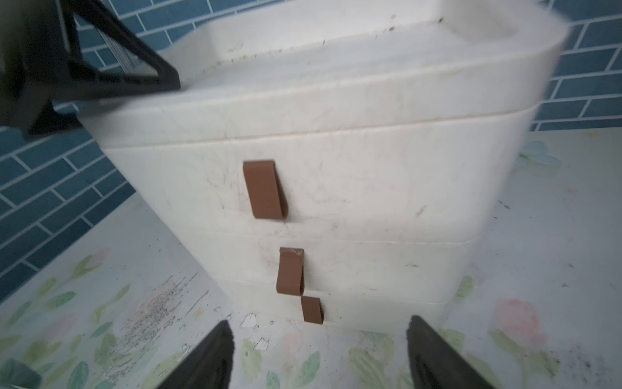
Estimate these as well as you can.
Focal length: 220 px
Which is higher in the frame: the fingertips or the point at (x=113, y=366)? The fingertips.
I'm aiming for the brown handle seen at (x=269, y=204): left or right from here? Left.
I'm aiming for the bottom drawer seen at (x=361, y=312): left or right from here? Right.
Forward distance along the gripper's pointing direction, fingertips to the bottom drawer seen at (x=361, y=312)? 9.3 cm.
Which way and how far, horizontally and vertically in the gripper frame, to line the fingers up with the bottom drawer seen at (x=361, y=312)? Right 4.8 cm; down 11.0 cm.
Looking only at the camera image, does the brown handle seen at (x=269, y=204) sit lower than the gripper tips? No.
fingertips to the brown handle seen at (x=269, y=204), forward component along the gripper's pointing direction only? 6.1 cm.
